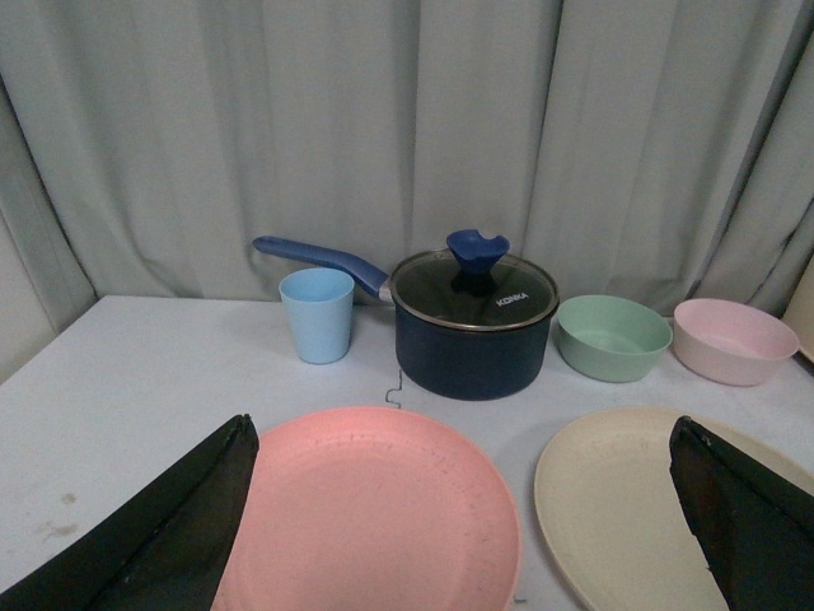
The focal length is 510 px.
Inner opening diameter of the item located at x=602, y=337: 111 mm
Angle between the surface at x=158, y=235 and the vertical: 5 deg
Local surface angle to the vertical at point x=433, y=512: 84 deg
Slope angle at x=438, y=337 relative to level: 82 deg
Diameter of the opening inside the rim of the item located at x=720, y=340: 119 mm
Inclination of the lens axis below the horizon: 31 deg
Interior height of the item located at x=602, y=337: 41 mm
